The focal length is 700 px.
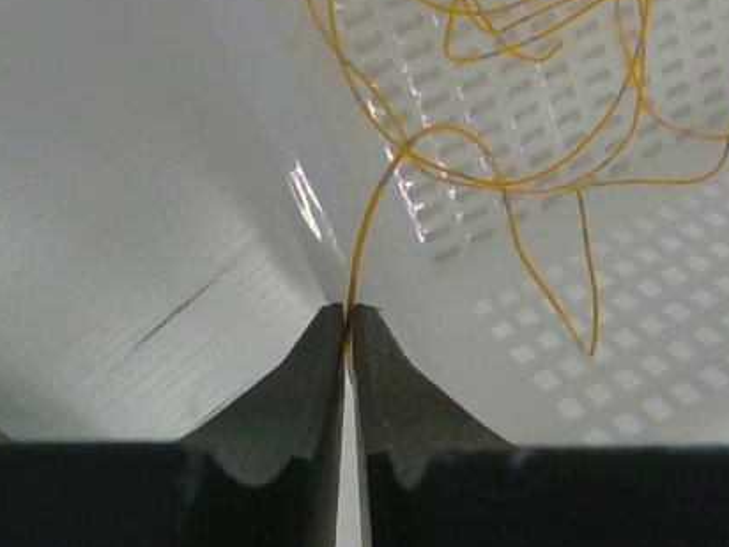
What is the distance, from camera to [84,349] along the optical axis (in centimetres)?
24.8

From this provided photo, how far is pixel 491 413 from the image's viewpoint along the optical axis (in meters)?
0.21

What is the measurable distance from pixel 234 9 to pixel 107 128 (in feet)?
0.19

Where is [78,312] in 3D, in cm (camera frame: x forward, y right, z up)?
(24.3, -10.0, -1.4)

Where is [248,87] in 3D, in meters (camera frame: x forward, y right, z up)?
(0.229, -0.039, 0.062)

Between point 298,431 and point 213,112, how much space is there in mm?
171

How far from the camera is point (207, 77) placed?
22.5cm

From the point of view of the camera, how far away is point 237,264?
0.25 meters

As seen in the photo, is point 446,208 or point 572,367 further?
point 446,208

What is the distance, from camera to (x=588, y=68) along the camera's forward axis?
0.26m

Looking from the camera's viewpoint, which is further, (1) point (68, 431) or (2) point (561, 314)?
(1) point (68, 431)

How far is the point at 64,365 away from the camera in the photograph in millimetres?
248

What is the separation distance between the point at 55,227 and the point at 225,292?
0.06 m

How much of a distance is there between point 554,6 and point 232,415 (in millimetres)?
214

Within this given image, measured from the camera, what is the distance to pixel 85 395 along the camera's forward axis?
0.25 meters

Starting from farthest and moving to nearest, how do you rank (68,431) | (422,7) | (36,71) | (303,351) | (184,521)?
(68,431)
(422,7)
(36,71)
(303,351)
(184,521)

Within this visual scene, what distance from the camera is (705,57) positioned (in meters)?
0.27

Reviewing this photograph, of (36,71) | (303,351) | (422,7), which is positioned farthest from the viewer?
(422,7)

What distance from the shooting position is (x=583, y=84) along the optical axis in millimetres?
260

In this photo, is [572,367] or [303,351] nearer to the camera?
[303,351]

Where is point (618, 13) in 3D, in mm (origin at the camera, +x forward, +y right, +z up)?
(254, 95, 97)

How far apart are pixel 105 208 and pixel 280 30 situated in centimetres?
8.4

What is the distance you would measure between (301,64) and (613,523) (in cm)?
21.7
